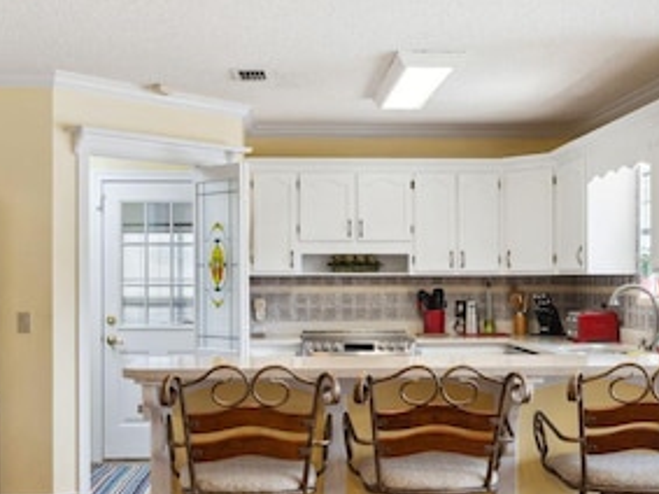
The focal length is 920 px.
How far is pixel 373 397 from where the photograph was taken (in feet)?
9.32

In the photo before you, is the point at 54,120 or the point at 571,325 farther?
the point at 571,325

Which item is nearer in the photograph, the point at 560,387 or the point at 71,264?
the point at 560,387

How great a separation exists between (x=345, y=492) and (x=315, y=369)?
1.63 ft

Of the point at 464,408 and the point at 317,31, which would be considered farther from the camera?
the point at 317,31

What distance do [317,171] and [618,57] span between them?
8.13 ft

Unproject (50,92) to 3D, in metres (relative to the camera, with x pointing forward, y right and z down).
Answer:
(5.14, -1.55, -0.86)

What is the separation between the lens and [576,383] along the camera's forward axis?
9.12 feet

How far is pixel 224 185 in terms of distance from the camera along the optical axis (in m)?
5.82

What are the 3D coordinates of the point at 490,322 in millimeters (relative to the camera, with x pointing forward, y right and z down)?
(6945, 1224, 580)

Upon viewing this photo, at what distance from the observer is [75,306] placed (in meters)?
5.19

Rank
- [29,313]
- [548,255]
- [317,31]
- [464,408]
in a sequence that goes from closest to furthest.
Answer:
1. [464,408]
2. [317,31]
3. [29,313]
4. [548,255]

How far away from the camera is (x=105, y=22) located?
4.14 metres

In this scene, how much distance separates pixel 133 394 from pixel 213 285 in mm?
1417

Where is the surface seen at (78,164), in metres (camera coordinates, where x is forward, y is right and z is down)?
(5.23, -1.43, -0.47)

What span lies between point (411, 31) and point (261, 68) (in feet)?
3.37

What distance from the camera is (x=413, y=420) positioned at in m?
2.70

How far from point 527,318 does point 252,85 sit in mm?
2925

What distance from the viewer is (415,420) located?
270cm

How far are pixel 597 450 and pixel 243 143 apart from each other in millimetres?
4041

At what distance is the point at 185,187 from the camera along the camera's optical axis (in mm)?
6809

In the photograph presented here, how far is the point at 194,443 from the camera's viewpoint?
8.63ft

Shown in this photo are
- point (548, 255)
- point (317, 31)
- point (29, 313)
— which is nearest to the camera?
point (317, 31)
